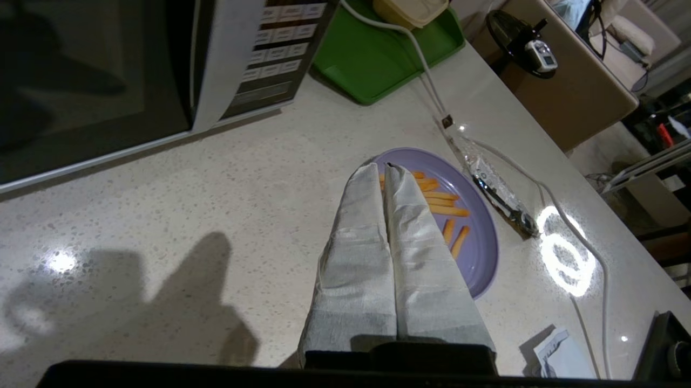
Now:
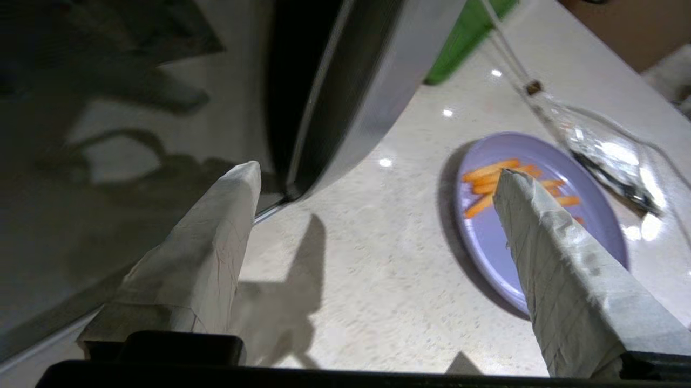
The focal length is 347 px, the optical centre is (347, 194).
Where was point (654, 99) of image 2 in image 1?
[553, 151]
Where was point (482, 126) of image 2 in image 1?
[398, 144]
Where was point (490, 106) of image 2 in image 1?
[409, 130]
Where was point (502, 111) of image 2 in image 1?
[418, 135]
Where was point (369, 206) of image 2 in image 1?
[287, 186]
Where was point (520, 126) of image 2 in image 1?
[432, 149]
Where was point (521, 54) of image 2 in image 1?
[445, 95]
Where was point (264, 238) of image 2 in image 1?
[192, 195]
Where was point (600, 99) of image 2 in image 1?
[506, 142]
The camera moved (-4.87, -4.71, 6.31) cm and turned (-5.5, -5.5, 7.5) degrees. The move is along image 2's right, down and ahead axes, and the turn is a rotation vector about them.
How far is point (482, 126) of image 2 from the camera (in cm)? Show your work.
Same point in image 1: (398, 144)
Lens distortion: small
Corrected for the turn = (398, 144) rotated by (5.5, 5.5, -7.5) degrees = (424, 99)
Shift in x = 424 - 482 = -58 px
Pixels from centre = 424 - 347 = 77 px
Depth = (focal length * move right - pixels from centre * move ahead) / shift = (347 * (-4.87) - 77 * 6.31) / (-58) = (-1689.89 - 485.87) / (-58) = -2175.76 / (-58) = 37.5 cm
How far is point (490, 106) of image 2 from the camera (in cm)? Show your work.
Same point in image 1: (409, 130)
Lens distortion: small
Corrected for the turn = (409, 130) rotated by (5.5, 5.5, -7.5) degrees = (434, 83)
Shift in x = 434 - 490 = -56 px
Pixels from centre = 434 - 347 = 87 px
Depth = (focal length * move right - pixels from centre * move ahead) / shift = (347 * (-4.87) - 87 * 6.31) / (-56) = (-1689.89 - 548.97) / (-56) = -2238.86 / (-56) = 40.0 cm
